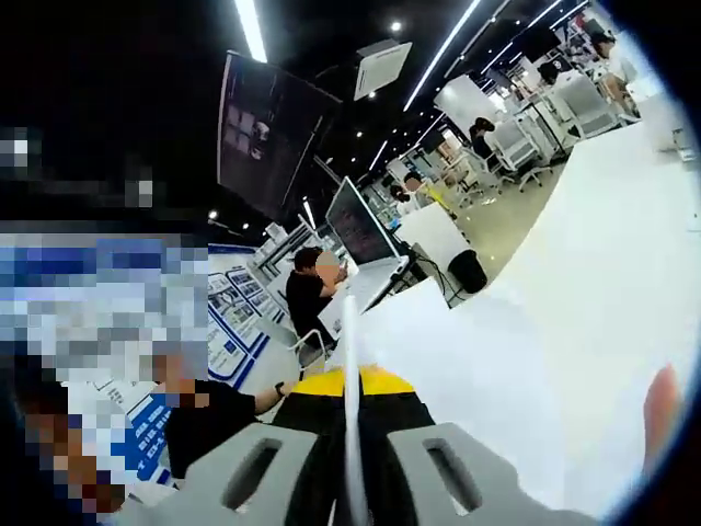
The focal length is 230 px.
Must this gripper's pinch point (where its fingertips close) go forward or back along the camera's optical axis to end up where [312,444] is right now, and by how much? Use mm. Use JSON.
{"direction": "back", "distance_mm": 76}

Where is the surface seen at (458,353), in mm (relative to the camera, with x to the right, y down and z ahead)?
(191, 157, 360)

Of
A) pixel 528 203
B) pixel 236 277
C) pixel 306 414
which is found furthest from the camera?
pixel 236 277

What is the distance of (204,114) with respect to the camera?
1564 mm

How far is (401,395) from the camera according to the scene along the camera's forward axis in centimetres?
8.3

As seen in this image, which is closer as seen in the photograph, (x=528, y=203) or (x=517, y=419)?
(x=517, y=419)

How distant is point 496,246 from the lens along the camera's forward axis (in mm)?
2013

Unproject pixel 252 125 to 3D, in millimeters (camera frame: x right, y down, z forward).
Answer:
(-279, -396, 520)

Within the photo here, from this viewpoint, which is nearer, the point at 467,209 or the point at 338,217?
the point at 338,217

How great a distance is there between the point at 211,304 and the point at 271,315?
134.1cm

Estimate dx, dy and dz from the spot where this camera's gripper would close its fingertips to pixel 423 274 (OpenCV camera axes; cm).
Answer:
(22.4, -2.7, 60.1)

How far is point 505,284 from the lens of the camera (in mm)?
399

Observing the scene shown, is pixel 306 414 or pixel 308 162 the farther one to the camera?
pixel 308 162

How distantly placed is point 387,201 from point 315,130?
467.4cm

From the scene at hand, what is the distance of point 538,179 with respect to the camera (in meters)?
2.080

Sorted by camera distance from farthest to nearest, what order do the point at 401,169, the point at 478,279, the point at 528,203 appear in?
the point at 401,169 > the point at 528,203 > the point at 478,279

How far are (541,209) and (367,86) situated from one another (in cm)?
279.0

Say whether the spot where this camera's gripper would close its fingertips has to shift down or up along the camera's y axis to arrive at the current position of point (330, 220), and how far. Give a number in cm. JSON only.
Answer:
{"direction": "up", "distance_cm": 21.9}

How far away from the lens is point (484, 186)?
368.7 cm

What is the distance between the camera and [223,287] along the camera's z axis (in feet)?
9.249

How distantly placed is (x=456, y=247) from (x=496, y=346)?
67.64 inches

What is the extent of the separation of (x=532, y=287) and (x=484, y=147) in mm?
3286

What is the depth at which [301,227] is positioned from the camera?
4.693m

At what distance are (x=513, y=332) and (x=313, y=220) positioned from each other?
4960 millimetres

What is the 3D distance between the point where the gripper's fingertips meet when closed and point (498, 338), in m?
0.302

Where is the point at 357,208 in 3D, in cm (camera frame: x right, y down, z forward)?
(1.6, -14.6, 57.8)

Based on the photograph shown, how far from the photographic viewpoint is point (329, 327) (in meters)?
0.570
